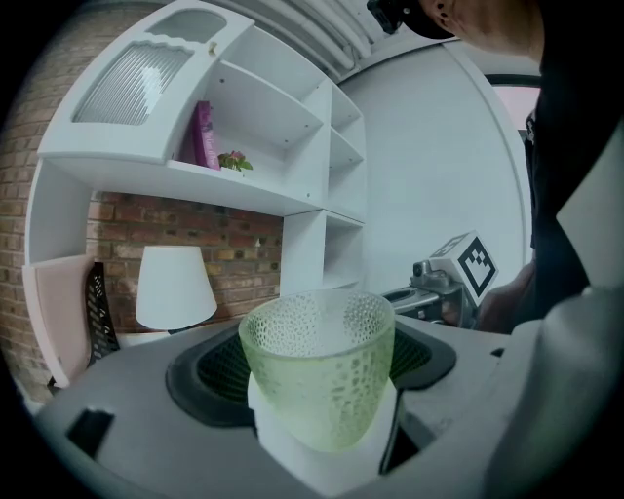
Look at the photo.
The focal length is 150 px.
In this image, is the green cup located at <317, 366> over 11 centimetres away from the camera? (yes/no) -> no
In this image, is the spot at pixel <397, 154> over 100 centimetres away from the camera? (yes/no) -> no
In this image, is the spot at pixel <440, 192> over 40 centimetres away from the camera? (yes/no) -> yes
In this image, is the spot at pixel <353, 166> over 40 centimetres away from the camera? (yes/no) -> yes
In this image, is the spot at pixel <239, 354> over 14 centimetres away from the camera? (yes/no) -> no
In this image, is the spot at pixel <343, 287> over 100 centimetres away from the camera? (yes/no) -> no
